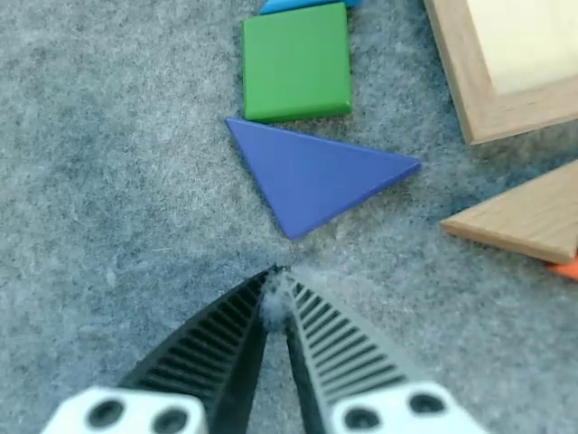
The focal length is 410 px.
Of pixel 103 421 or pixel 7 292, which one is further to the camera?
pixel 7 292

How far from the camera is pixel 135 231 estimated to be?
14.6 centimetres

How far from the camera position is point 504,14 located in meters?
0.125

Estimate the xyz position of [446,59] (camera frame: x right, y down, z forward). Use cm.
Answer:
(4.8, -4.8, 12.4)

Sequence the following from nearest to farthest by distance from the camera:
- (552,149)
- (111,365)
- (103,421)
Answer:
(103,421) → (552,149) → (111,365)

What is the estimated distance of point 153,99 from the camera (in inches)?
5.87

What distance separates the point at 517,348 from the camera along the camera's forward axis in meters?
0.119

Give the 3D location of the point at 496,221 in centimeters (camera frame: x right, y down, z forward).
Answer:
(5.8, 0.1, 11.4)

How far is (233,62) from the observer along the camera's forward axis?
0.144 meters

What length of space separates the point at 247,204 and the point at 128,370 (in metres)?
0.071

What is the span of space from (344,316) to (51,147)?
0.128 m

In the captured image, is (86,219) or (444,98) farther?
(86,219)

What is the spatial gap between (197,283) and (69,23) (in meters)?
0.113

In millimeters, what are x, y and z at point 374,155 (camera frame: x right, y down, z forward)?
(26, -18, 124)

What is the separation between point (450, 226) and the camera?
0.396 feet

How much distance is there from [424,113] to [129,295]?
117 mm

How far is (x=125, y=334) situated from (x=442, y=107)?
131 mm

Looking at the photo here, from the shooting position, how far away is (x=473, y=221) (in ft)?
0.382

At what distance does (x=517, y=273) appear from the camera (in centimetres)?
12.1

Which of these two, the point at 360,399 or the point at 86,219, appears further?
the point at 86,219

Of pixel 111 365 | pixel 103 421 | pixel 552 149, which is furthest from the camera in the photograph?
pixel 111 365

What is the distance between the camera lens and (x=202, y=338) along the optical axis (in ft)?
0.317

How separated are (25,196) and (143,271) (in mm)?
57
